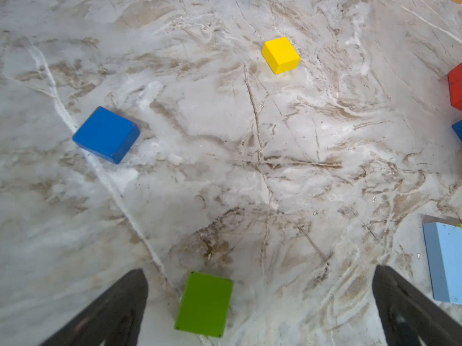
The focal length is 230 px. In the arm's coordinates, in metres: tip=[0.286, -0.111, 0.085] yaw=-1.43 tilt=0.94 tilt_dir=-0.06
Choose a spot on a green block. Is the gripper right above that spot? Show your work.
Green block: at (208, 291)
Going straight down, the gripper lands at: (234, 280)
Error right in the picture ≈ -0.016 m
Error up in the picture ≈ -0.006 m
Picture right, in the arm's axes = (cos(yaw), sin(yaw)) = (cos(-1.43), sin(-1.43)) = (0.140, -0.990)
Picture up, in the arm's axes = (-sin(yaw), cos(yaw)) = (0.990, 0.140)
Move = error right * picture right + error up * picture up = -0.016 * (0.140, -0.990) + (-0.006) * (0.990, 0.140) = (-0.008, 0.015) m
New position = tip + move = (0.286, -0.111) + (-0.008, 0.015) = (0.278, -0.096) m
Length of the move = sqrt((-0.008)^2 + 0.015^2) = 0.017 m
Lined up (within 0.02 m)? 0.017 < 0.02, so yes
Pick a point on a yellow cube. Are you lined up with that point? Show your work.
Yellow cube: at (280, 54)
Going straight down, the gripper lands at: (234, 280)
Error right in the picture ≈ 0.040 m
Error up in the picture ≈ 0.194 m
Picture right, in the arm's axes = (cos(yaw), sin(yaw)) = (cos(-1.43), sin(-1.43)) = (0.140, -0.990)
Picture up, in the arm's axes = (-sin(yaw), cos(yaw)) = (0.990, 0.140)
Move = error right * picture right + error up * picture up = 0.040 * (0.140, -0.990) + 0.194 * (0.990, 0.140) = (0.198, -0.012) m
New position = tip + move = (0.286, -0.111) + (0.198, -0.012) = (0.484, -0.123) m
Length of the move = sqrt(0.198^2 + (-0.012)^2) = 0.198 m
Lined up (within 0.02 m)? 0.198 >= 0.02, so no
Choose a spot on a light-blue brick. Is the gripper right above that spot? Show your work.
Light-blue brick: at (450, 271)
Going straight down, the gripper lands at: (234, 280)
Error right in the picture ≈ 0.184 m
Error up in the picture ≈ 0.003 m
Picture right, in the arm's axes = (cos(yaw), sin(yaw)) = (cos(-1.43), sin(-1.43)) = (0.140, -0.990)
Picture up, in the arm's axes = (-sin(yaw), cos(yaw)) = (0.990, 0.140)
Move = error right * picture right + error up * picture up = 0.184 * (0.140, -0.990) + 0.003 * (0.990, 0.140) = (0.029, -0.182) m
New position = tip + move = (0.286, -0.111) + (0.029, -0.182) = (0.315, -0.293) m
Length of the move = sqrt(0.029^2 + (-0.182)^2) = 0.184 m
Lined up (within 0.02 m)? 0.184 >= 0.02, so no
